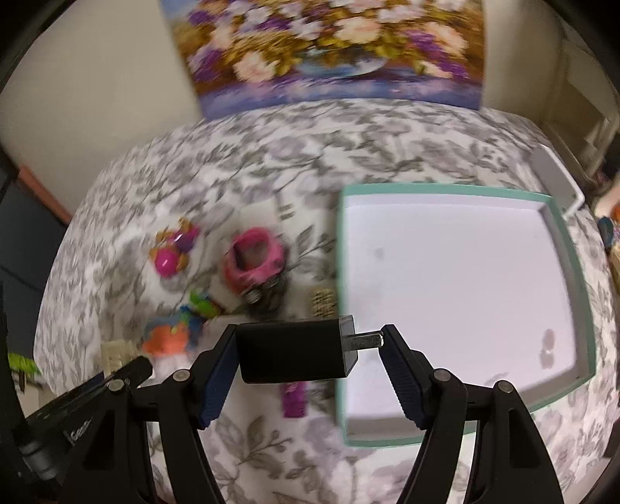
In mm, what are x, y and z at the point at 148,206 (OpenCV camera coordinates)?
(-281, -105, 340)

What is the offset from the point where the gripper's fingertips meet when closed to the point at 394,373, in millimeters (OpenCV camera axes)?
(36, 10, -38)

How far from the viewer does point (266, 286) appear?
19.9cm

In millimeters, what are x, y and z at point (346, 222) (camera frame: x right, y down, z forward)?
(39, -45, 241)

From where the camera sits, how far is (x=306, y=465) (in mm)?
151

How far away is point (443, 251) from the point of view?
20.7 centimetres

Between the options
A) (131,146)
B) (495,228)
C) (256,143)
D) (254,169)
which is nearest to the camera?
(495,228)

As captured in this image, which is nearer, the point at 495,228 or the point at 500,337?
the point at 500,337

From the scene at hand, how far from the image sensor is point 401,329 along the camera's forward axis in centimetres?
18.7

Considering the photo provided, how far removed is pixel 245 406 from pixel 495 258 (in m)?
0.28

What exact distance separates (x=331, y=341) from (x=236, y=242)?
0.517 ft

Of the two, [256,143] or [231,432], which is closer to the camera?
[231,432]

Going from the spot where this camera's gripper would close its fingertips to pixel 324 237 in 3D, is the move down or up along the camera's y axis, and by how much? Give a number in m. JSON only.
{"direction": "up", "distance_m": 0.066}

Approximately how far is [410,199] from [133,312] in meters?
0.37

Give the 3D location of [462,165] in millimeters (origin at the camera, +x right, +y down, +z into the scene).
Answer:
(207, -136, 251)

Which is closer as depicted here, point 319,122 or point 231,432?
point 231,432

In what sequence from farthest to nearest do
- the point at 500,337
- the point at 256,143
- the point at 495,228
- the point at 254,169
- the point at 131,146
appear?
1. the point at 131,146
2. the point at 256,143
3. the point at 254,169
4. the point at 495,228
5. the point at 500,337

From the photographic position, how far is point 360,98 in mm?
358

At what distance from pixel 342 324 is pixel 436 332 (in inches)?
4.97

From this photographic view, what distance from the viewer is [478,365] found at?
15.6 cm

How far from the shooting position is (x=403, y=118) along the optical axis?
0.31m

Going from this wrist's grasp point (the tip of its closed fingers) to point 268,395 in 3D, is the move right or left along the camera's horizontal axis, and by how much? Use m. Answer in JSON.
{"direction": "left", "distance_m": 0.037}

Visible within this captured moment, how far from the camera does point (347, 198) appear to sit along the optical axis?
238mm

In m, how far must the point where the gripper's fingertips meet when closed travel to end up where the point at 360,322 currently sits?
0.08

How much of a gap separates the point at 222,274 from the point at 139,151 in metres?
0.55

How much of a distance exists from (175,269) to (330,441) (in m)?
0.24

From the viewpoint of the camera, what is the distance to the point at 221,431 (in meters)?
0.17
